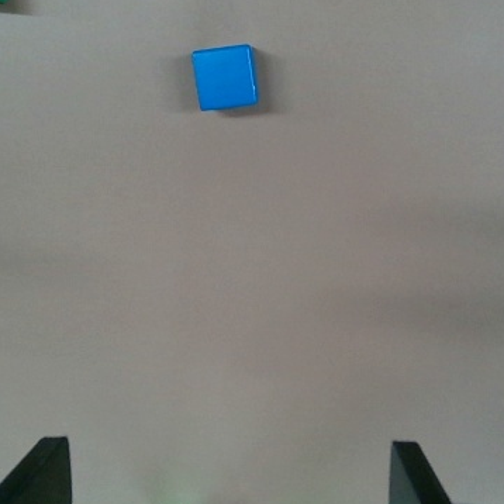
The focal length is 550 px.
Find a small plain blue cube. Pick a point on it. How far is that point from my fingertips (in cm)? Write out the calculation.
Where the fingertips would meet: at (236, 454), depth ≈ 16.4 cm
Small plain blue cube: at (223, 69), depth ≈ 46.0 cm
Forward = object depth - fingertip depth = 46.0 - 16.4 = 29.6 cm
Right of the fingertips ≈ -3.1 cm
Down from the fingertips ≈ -21.7 cm
Distance = sqrt(forward^2 + right^2 + down^2) = sqrt(29.6^2 + (-3.1)^2 + (-21.7)^2) = 36.8 cm
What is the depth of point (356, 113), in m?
0.513
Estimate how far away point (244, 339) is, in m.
0.593
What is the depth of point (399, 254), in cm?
55.9
